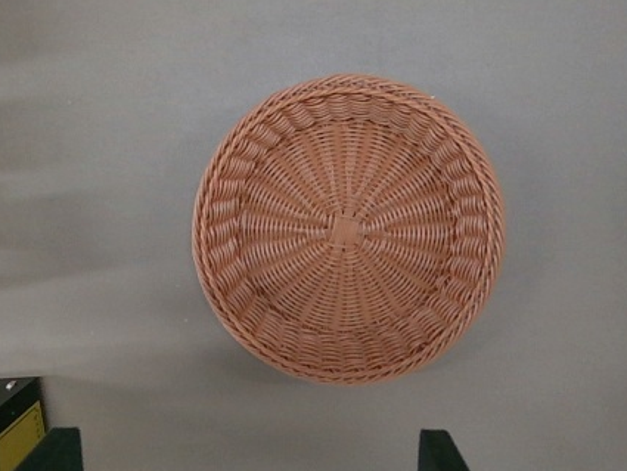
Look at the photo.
Estimate the camera's range to the point at (92,304). Answer in centimetres. Answer in JSON.
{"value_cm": 60.7}
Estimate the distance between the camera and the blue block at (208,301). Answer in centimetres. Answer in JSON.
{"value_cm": null}
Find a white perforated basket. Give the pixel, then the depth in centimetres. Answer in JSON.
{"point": null, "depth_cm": null}
Roughly how far is the point at (260,433) from the emptied basket at (348,226) in the actual scene in centimetres? Answer in JSON.
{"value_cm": 25.0}
In the actual world, the point at (257,294) is how far from the point at (266,431) in centimetres? Answer in JSON.
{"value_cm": 16.1}
